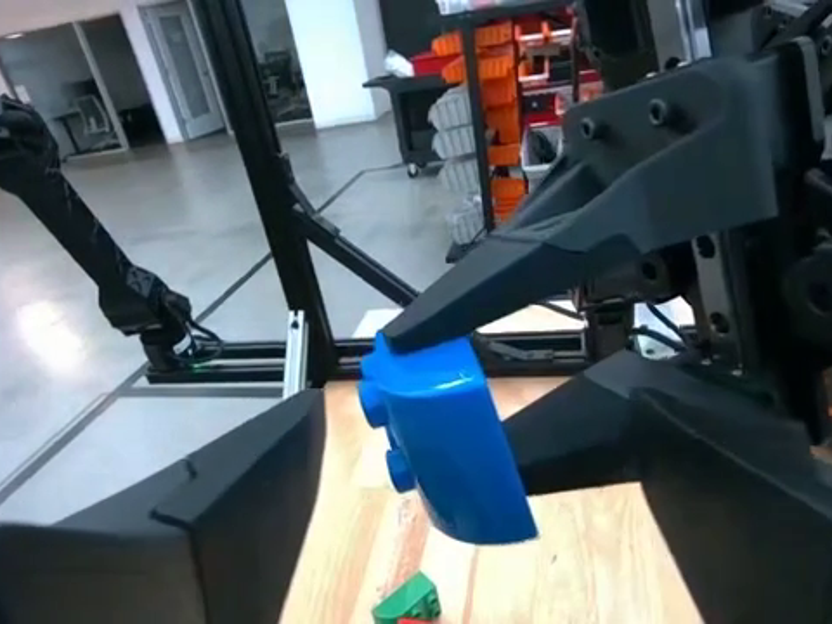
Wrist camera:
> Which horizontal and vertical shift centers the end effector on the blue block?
Move 0.9 cm to the left and 1.1 cm up.
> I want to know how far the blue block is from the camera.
It's 9.1 cm away.
